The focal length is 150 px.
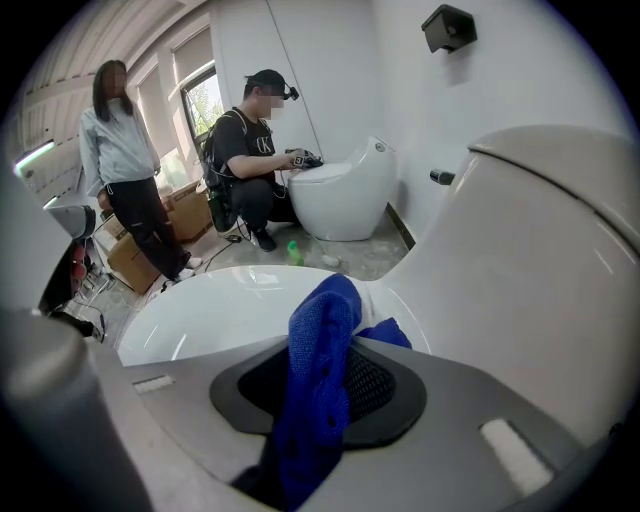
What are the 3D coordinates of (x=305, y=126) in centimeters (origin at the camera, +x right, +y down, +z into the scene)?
(-13.7, -126.7, 118.8)

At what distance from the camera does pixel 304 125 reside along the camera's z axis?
1183 mm

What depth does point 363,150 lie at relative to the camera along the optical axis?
0.728 metres

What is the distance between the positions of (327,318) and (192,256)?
160.0 centimetres

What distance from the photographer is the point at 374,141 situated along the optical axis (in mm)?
652

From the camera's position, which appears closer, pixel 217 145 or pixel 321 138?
pixel 217 145

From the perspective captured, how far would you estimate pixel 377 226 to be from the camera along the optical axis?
44.57 inches

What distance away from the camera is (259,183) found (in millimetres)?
655

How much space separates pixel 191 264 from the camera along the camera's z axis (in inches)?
39.65

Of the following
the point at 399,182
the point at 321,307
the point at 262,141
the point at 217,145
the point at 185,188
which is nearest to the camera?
the point at 321,307

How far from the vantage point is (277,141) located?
1302 mm

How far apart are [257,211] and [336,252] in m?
0.528

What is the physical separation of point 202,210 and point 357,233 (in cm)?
168.0

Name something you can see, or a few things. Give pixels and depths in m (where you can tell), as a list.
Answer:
- person [255,149]: 0.754 m
- cloth [323,310]: 0.092 m
- lid [219,310]
- green bottle [296,251]: 0.716 m

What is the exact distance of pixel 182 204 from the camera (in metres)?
1.166

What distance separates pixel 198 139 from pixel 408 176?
263.4 centimetres

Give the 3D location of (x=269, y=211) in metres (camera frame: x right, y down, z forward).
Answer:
(-0.267, -0.246, 0.765)

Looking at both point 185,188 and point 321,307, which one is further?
point 185,188
